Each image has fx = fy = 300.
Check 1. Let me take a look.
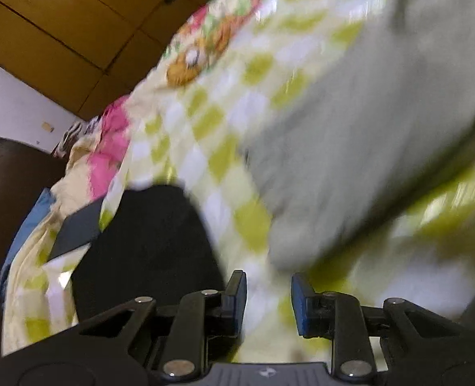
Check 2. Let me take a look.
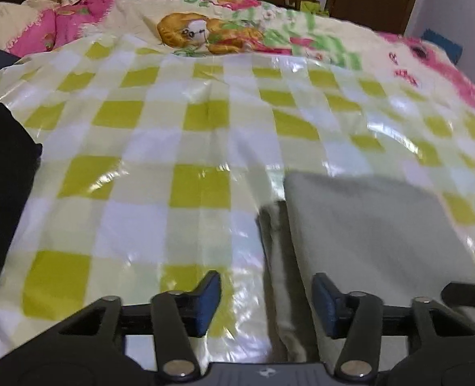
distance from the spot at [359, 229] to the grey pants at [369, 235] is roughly 1 centimeter
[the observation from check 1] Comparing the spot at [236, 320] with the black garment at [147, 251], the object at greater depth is the black garment at [147, 251].
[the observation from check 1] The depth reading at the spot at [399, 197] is 16 centimeters.
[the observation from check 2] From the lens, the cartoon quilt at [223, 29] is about 66 centimeters away.
